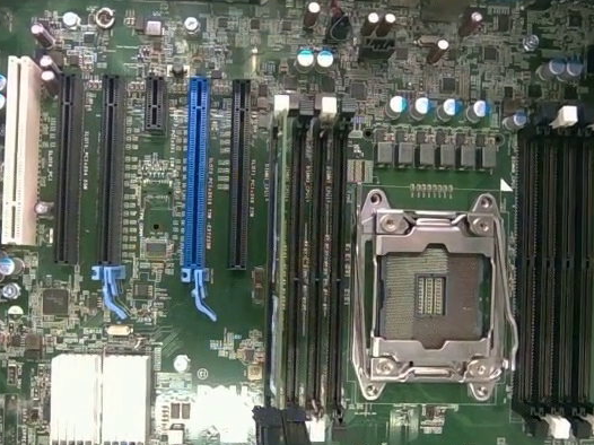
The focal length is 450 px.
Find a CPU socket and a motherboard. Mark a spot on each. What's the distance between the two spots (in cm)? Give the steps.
CPU socket: pixel (431, 297), depth ≈ 21.9 cm
Motherboard: pixel (321, 201), depth ≈ 21.8 cm
Difference in the image plane ≈ 7.2 cm
Depth difference = 21.9 − 21.8 = 0.1 cm
Straight-line distance = √(difference in the image plane² + depth difference²) = √(7.2² + 0.1²) = 7.2 cm
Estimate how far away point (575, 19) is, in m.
0.227
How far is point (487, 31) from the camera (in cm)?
22.4
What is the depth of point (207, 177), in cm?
21.7
